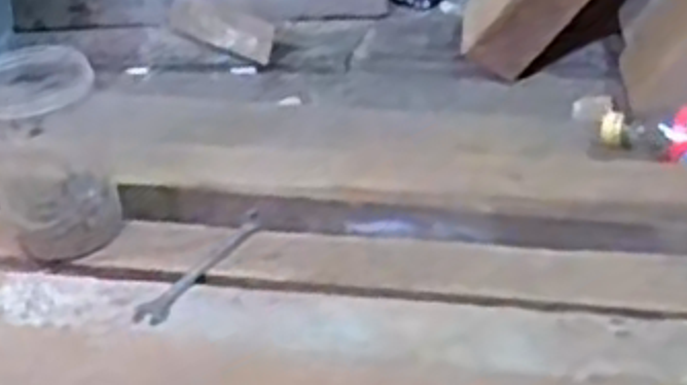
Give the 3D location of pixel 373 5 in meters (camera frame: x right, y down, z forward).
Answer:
(0.041, -0.255, 1.557)

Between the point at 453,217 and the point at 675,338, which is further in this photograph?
the point at 453,217

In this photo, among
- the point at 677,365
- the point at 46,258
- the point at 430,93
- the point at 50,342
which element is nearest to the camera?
the point at 677,365

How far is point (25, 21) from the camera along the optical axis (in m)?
1.633

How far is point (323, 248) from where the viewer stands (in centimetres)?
92.5

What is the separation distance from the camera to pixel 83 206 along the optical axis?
953mm

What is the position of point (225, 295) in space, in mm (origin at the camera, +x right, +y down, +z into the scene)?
(-93, 81, 895)

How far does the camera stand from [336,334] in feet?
2.779

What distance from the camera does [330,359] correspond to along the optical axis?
2.719ft

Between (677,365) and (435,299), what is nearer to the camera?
(677,365)

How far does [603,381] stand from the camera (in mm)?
785

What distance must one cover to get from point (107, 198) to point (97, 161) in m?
0.052

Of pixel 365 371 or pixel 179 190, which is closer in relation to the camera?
pixel 365 371

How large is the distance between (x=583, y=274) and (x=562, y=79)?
0.585m

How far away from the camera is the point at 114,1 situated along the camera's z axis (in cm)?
161.4

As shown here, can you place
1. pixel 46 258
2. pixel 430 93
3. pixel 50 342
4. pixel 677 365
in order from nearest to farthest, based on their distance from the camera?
pixel 677 365 < pixel 50 342 < pixel 46 258 < pixel 430 93

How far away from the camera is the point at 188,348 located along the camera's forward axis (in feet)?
2.787

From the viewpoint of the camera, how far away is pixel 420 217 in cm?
99.9

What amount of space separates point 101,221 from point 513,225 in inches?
13.78

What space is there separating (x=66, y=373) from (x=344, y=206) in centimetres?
29.3

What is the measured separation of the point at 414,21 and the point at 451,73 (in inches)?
5.20

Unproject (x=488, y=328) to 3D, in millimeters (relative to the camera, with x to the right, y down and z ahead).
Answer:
(105, 99, 842)

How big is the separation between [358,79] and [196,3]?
0.900 feet
